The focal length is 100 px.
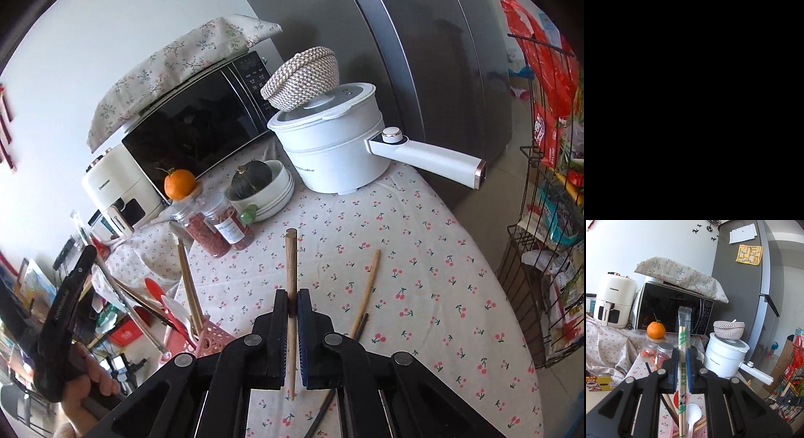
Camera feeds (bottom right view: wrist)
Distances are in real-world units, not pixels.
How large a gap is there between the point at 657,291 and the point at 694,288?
0.208 m

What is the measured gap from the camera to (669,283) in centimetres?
48.8

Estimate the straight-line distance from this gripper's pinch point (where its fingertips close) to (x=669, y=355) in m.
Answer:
0.228

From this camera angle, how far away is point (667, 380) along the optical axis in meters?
0.071

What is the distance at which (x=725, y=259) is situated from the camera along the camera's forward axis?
78.6 cm

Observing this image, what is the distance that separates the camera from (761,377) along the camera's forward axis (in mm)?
374

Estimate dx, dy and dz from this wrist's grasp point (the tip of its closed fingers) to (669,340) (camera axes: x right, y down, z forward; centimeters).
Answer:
(-14.0, 3.9, 48.6)

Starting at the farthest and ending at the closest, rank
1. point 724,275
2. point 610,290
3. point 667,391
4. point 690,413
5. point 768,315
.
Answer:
point 724,275 → point 768,315 → point 610,290 → point 690,413 → point 667,391

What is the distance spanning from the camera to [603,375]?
0.370 m

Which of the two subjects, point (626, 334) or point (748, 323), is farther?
point (748, 323)

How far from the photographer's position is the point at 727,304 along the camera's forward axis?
788mm

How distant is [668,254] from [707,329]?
2.411 ft

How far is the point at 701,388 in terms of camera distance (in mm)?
68

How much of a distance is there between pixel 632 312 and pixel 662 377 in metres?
0.566

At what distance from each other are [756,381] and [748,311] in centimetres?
86.4

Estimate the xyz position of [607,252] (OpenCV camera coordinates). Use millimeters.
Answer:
(-655, -601, 405)

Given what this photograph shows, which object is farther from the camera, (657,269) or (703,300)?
(703,300)

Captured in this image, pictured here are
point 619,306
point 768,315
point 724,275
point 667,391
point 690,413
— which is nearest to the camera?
point 667,391

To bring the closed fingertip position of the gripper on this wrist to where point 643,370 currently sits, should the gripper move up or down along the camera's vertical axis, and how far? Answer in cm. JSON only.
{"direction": "down", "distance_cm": 14.6}

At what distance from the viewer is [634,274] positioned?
613mm

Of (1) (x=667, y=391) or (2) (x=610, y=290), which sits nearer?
(1) (x=667, y=391)

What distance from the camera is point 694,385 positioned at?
70 mm

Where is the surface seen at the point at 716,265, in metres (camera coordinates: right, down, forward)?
(0.235, -0.630, 0.889)

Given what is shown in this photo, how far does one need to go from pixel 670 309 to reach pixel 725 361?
38.1 centimetres

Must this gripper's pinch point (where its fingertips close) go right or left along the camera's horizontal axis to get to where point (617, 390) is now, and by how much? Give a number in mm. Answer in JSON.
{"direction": "left", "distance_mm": 34}

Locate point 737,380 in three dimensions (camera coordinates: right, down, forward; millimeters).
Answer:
(34, 39, 68)

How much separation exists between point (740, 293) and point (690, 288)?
0.402 meters
